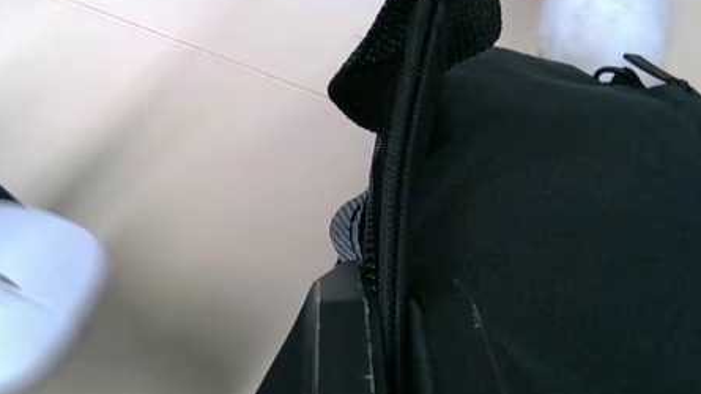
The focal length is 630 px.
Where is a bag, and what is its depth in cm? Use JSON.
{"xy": [493, 345], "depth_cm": 6.9}
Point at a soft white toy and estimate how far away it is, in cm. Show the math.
Position in the image: (605, 11)
Edge pixels: (544, 7), (668, 7)
Apparent size = 668 - 544 = 124 px
True size: about 5.9 cm
Distance = focal length * true size / apparent size = 630 * 5.9 / 124 = 30.0 cm
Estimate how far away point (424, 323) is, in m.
0.071
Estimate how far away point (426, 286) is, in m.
0.076
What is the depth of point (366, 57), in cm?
10.1
